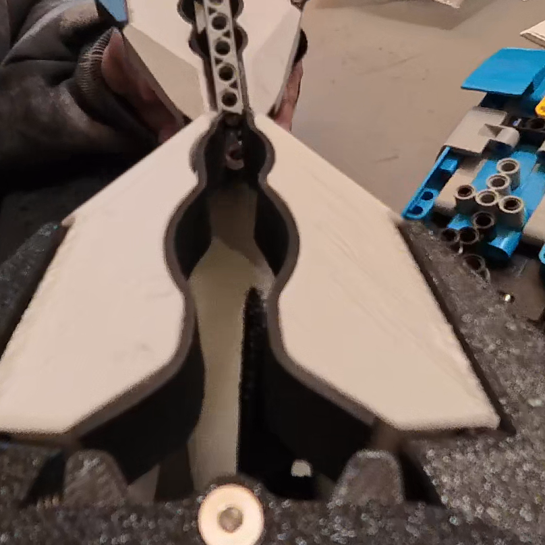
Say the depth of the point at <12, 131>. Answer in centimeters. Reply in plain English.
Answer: 32.2 cm from the camera.
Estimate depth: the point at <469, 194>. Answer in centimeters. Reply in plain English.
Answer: I'd estimate 19.7 cm.
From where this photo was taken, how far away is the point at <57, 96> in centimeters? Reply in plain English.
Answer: Estimated at 31.1 cm.
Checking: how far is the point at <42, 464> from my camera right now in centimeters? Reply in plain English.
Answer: Its depth is about 6.4 cm.
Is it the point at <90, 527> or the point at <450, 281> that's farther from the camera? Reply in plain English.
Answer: The point at <450, 281> is deeper.
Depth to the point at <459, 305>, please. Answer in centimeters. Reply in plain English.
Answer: 8.3 cm from the camera.
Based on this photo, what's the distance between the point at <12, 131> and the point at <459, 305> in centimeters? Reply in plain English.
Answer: Estimated: 32.1 cm.
